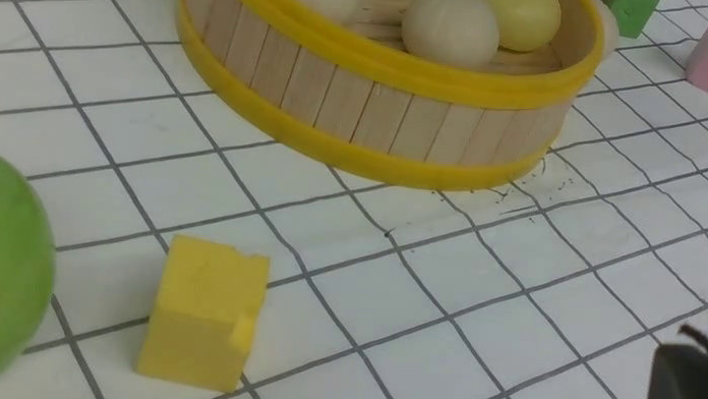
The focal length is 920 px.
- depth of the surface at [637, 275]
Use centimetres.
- 44.2 cm
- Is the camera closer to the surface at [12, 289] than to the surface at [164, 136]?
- yes
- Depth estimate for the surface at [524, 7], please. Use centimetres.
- 48.2 cm
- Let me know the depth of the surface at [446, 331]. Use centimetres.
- 37.2 cm
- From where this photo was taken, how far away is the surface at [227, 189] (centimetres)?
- 39.3 cm
